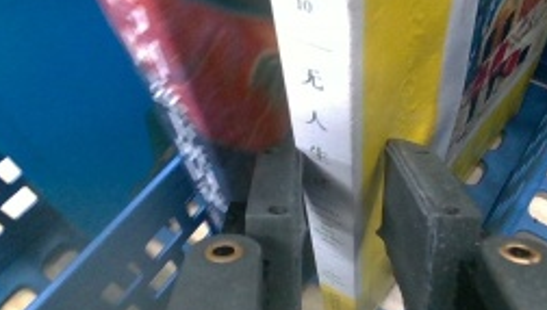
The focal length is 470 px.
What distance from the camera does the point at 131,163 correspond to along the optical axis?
18.7cm

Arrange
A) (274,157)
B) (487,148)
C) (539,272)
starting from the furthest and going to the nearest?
1. (487,148)
2. (274,157)
3. (539,272)

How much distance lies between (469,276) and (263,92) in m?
0.048

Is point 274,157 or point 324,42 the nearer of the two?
point 324,42

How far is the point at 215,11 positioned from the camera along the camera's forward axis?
0.083 meters

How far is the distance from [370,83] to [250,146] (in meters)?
0.028

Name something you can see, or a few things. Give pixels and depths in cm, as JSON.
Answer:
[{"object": "red-covered book", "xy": [189, 53], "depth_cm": 8.4}]

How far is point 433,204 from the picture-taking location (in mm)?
73

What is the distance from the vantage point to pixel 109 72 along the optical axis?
0.518ft

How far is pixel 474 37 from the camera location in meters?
0.129

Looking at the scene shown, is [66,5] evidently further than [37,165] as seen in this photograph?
No

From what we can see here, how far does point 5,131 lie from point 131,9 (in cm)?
9.0

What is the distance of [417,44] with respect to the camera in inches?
4.00

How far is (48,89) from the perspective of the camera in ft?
0.481

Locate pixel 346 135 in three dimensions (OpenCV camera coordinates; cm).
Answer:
(1.3, -0.3, 8.2)

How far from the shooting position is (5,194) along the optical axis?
194 millimetres

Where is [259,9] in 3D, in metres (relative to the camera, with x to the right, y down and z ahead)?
(-0.002, -0.026, 0.085)

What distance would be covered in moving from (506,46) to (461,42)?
5.0 centimetres
